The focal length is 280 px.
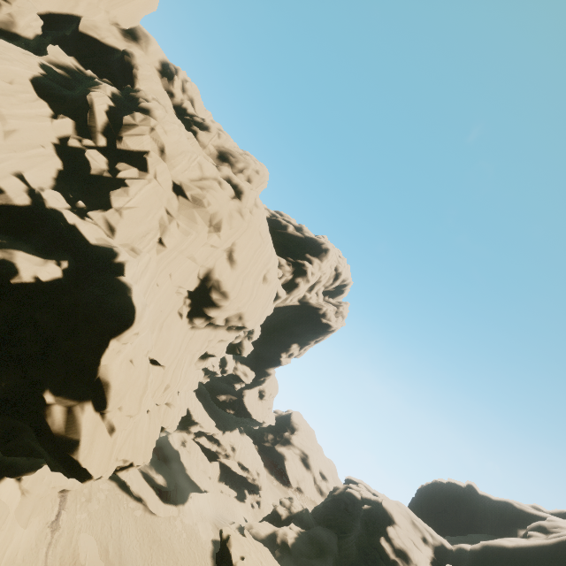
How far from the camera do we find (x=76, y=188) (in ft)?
46.3

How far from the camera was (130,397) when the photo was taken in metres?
10.9

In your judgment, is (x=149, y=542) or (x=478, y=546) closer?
(x=149, y=542)

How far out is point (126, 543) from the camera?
28969 millimetres

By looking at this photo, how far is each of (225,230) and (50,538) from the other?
31.0 m

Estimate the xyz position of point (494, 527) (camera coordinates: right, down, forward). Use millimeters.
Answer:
(34662, 40017, 46312)

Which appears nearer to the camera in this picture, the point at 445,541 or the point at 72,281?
the point at 72,281

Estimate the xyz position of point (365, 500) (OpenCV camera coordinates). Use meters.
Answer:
(12.83, 33.82, 43.91)

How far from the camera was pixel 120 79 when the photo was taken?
28.1 m

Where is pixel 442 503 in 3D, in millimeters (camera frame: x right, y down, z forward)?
(30935, 42761, 54844)

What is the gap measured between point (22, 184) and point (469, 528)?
2935 inches

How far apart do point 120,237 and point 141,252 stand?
1101 millimetres

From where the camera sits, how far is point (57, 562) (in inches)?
941

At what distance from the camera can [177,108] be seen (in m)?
35.0

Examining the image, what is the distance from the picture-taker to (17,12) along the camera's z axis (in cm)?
2170

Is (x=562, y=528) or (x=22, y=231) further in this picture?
(x=562, y=528)

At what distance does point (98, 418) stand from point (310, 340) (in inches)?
1990

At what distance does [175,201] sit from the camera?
747 inches

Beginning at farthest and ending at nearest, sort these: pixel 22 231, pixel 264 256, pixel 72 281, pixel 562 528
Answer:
pixel 562 528 → pixel 264 256 → pixel 22 231 → pixel 72 281

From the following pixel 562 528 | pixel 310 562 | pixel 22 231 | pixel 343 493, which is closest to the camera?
pixel 22 231

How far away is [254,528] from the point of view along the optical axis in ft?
127

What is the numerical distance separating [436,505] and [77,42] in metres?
87.2

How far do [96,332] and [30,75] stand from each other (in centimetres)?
1735
